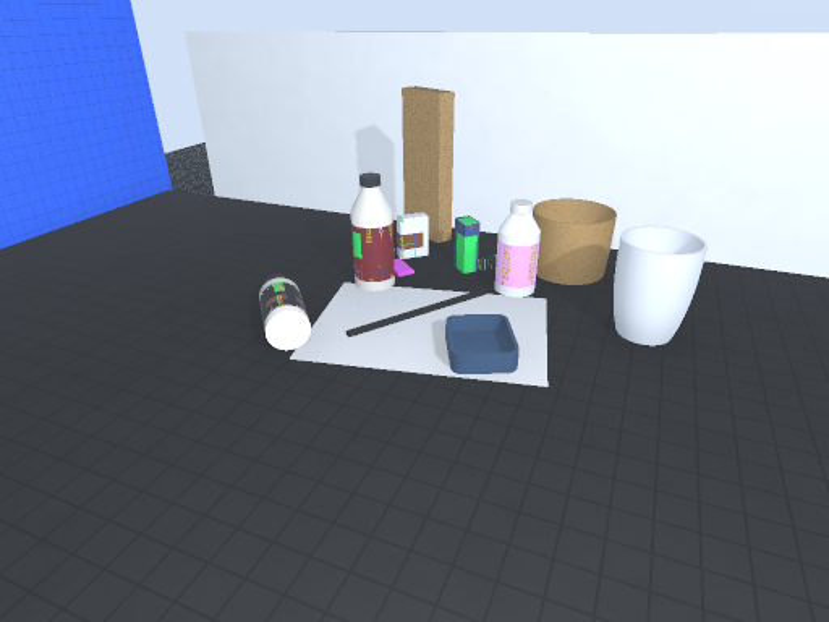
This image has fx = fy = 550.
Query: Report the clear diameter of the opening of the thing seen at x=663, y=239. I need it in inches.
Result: 3.5 inches
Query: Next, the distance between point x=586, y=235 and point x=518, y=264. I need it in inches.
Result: 4.4 inches
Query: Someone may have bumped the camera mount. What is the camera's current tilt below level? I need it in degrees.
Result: 28°
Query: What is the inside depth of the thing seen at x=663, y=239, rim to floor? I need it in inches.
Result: 4.6 inches
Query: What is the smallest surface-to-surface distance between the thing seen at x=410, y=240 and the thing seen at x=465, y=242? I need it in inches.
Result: 2.4 inches
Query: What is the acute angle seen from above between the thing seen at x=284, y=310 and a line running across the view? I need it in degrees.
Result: 72°
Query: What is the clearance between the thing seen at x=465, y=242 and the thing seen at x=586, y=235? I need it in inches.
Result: 3.2 inches
